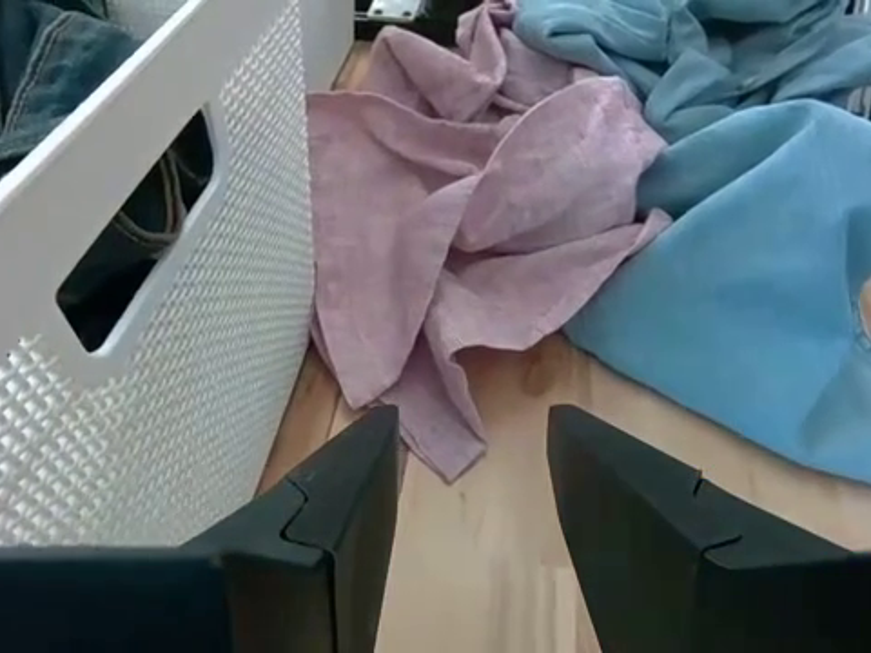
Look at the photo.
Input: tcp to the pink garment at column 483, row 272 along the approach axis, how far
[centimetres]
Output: 22.7 centimetres
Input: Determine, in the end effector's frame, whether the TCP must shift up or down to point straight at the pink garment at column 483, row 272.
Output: down
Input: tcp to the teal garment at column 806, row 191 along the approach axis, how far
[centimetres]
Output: 17.3 centimetres
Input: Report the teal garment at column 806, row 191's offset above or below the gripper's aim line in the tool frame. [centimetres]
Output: up 2.5 centimetres
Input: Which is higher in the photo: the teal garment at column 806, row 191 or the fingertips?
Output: the teal garment at column 806, row 191
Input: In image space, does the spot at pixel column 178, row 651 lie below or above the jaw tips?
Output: below
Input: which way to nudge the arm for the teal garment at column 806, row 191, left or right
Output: right
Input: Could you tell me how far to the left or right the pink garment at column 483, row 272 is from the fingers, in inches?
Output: right 0.8 inches
